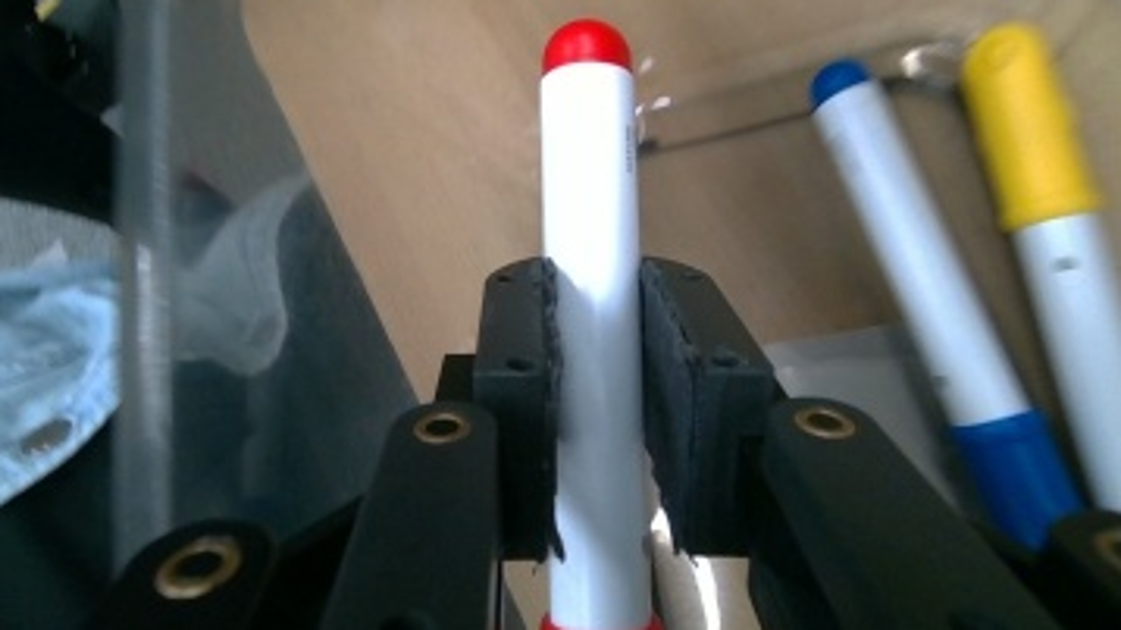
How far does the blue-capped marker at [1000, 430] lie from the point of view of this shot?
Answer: About 142 mm
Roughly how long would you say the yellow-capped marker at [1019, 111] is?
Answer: About 45 mm
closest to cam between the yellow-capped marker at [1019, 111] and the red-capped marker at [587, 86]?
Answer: The red-capped marker
